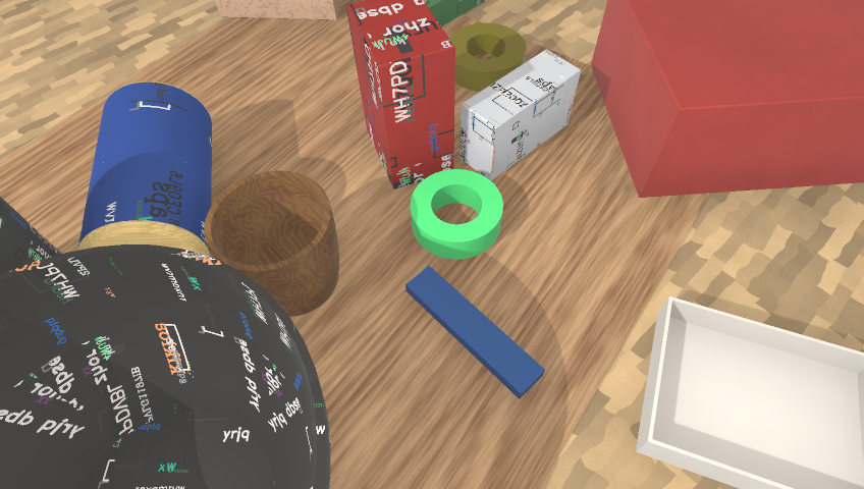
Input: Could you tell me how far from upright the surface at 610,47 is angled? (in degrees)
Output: 0
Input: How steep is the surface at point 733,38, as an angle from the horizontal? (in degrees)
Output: 0
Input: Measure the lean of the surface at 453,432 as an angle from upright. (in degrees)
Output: 90
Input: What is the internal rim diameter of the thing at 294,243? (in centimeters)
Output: 6
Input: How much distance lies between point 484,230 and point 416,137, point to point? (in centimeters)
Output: 7
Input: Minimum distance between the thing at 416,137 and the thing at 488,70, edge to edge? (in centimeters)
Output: 4
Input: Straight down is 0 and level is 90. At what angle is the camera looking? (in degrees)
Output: 34
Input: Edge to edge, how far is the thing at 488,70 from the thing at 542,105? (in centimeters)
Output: 3
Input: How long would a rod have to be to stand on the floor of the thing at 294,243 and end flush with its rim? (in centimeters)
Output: 5
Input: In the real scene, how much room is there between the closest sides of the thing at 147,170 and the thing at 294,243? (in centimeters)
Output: 1
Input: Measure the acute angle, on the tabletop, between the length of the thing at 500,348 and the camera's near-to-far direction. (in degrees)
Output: 41
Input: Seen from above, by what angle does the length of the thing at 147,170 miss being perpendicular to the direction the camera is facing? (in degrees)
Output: 77
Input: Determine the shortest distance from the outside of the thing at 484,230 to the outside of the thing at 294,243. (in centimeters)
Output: 5
